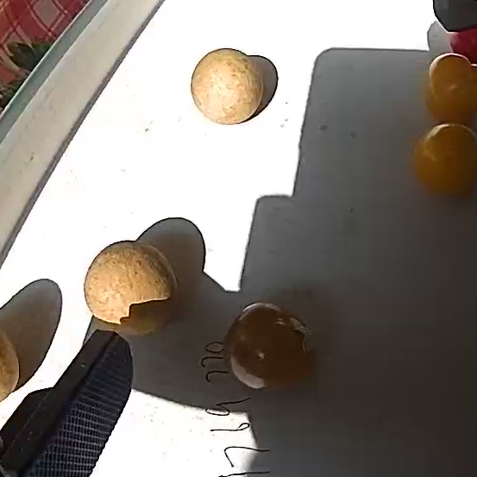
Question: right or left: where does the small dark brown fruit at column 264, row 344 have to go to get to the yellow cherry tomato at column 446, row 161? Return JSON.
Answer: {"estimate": "right"}

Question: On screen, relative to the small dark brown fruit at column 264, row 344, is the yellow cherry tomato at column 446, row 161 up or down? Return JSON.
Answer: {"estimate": "up"}

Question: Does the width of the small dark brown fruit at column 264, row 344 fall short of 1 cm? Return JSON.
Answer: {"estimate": false}

